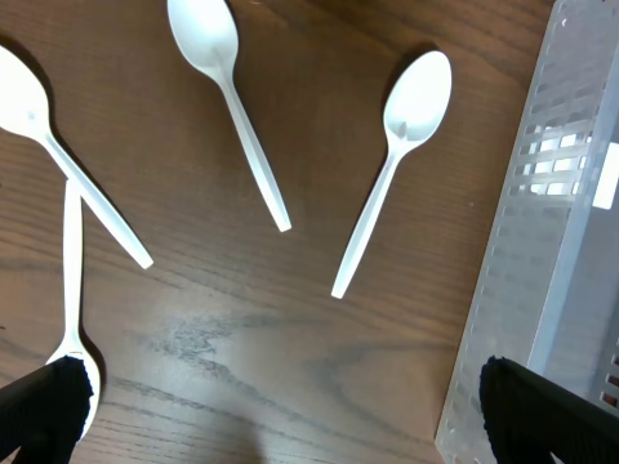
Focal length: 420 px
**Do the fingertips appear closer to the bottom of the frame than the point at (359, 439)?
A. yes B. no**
B. no

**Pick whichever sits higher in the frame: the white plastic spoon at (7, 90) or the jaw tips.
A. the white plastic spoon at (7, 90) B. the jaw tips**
A. the white plastic spoon at (7, 90)

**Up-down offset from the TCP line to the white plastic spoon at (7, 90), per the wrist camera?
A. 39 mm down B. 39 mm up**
B. 39 mm up

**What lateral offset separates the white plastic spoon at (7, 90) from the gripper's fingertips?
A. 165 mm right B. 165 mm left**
B. 165 mm left

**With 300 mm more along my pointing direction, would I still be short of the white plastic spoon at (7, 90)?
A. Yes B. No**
B. No

